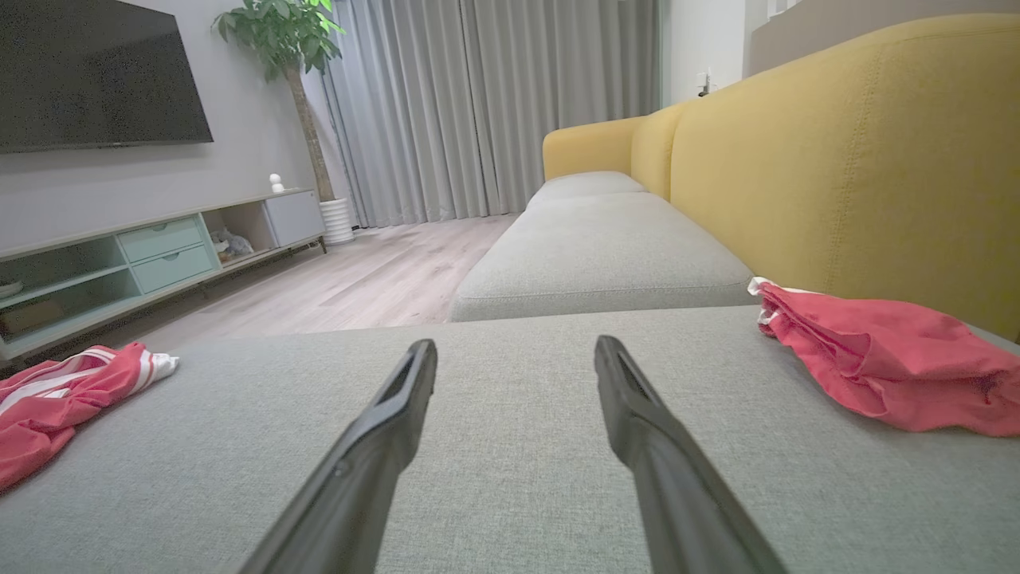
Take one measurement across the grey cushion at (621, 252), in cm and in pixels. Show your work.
Physical span ≈ 50.1 cm
Endpoints: (480, 261), (723, 246)
Span in the image = sqrt((723 - 480)^2 + (261 - 246)^2) = 243 px
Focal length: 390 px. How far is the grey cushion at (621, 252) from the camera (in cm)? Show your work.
Depth = focal length * physical span / span in the image = 390 * 50.1 / 243 = 80.4 cm
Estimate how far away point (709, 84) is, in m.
1.932
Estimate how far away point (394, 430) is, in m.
0.078
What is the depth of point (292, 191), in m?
2.755
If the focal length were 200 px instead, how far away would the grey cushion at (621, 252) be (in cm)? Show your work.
Depth = focal length * physical span / span in the image = 200 * 50.1 / 243 = 41.2 cm
